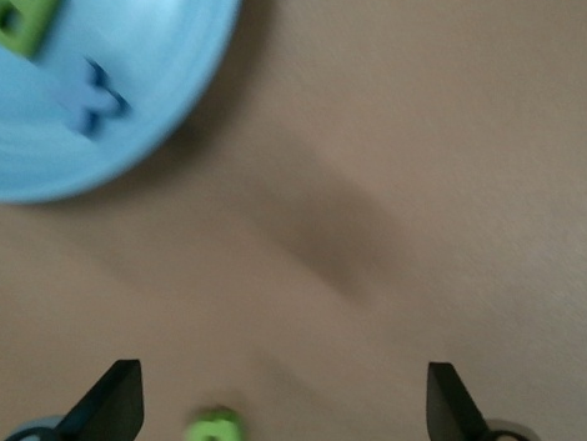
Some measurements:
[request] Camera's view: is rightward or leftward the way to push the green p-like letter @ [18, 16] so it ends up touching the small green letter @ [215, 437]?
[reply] rightward
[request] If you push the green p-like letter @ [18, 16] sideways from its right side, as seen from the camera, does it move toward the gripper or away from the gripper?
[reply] away from the gripper
